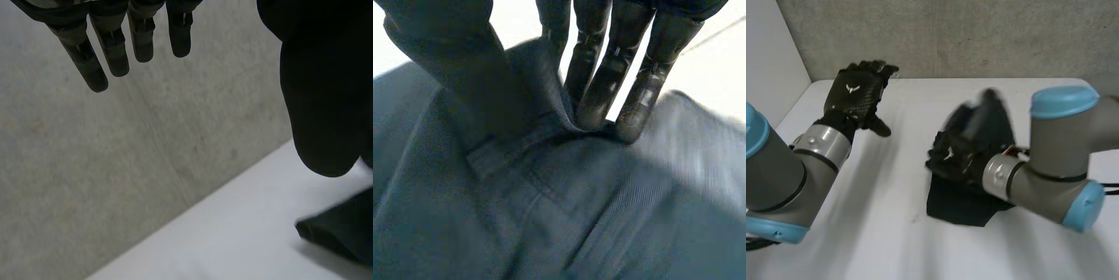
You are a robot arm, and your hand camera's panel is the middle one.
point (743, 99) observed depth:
24 in
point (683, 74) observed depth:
31 in
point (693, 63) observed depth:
30 in
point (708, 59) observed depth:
29 in
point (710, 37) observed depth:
29 in
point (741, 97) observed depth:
24 in
